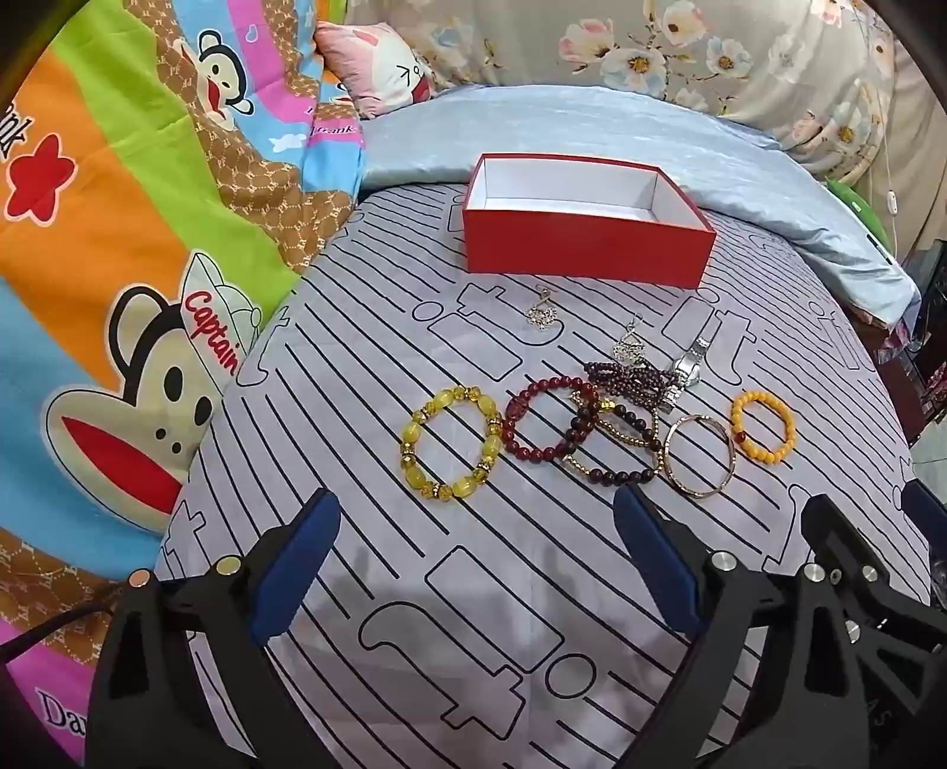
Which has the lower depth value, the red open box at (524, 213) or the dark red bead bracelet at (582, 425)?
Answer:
The dark red bead bracelet.
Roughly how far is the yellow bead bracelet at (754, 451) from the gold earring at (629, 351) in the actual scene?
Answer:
12.3 cm.
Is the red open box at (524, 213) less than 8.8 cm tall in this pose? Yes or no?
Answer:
Yes.
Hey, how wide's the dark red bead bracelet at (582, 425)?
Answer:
5.7 cm.
